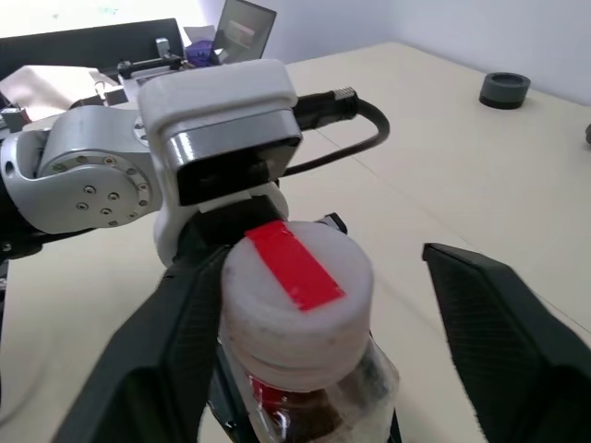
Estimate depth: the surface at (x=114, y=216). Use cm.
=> 19.7 cm
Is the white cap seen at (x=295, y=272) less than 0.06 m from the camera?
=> No
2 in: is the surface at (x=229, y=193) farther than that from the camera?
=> Yes
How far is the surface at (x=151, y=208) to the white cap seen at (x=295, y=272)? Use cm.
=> 13.6 cm
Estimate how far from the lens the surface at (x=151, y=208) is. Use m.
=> 0.201 m
